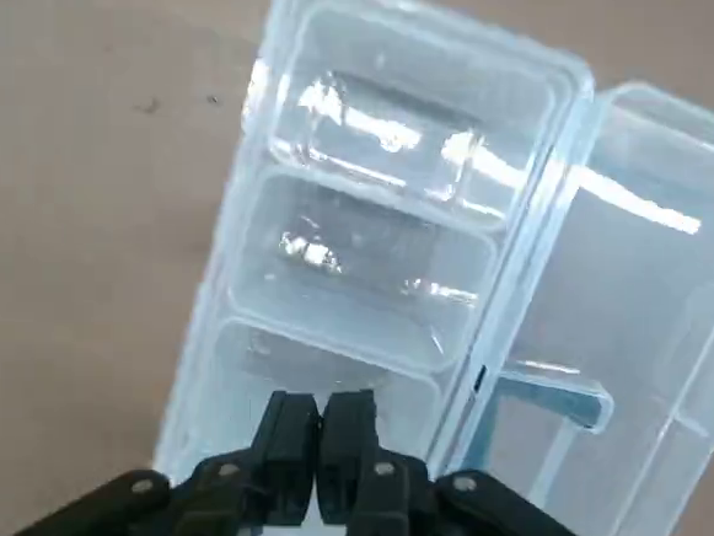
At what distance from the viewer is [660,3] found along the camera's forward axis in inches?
9.45

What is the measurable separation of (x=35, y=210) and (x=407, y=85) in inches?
8.37

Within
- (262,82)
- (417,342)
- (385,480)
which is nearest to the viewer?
(385,480)

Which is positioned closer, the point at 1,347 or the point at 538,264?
the point at 538,264

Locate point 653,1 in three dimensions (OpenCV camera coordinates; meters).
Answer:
(0.150, -0.135, 0.240)

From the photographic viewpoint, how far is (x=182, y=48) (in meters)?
0.243

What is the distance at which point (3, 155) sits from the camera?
252 millimetres

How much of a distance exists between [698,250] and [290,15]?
0.247m

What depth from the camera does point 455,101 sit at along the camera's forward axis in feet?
0.792

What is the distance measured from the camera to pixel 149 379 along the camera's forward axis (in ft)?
0.910

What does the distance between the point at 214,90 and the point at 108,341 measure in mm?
154

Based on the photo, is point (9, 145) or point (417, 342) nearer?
point (417, 342)

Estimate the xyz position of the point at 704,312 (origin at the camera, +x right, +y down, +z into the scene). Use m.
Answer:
(0.195, 0.025, 0.266)

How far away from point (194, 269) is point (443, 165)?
14.7 centimetres

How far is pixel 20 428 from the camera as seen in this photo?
0.927ft

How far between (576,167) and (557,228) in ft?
0.072

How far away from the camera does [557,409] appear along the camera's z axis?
0.647 ft

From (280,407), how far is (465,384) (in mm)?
79

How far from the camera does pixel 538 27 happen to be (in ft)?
0.793

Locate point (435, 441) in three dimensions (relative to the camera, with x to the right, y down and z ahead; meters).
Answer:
(0.031, 0.069, 0.188)

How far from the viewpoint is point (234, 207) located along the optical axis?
0.168 m

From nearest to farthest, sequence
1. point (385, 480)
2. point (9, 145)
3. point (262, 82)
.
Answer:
point (385, 480)
point (262, 82)
point (9, 145)

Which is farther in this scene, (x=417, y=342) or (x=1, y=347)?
(x=1, y=347)
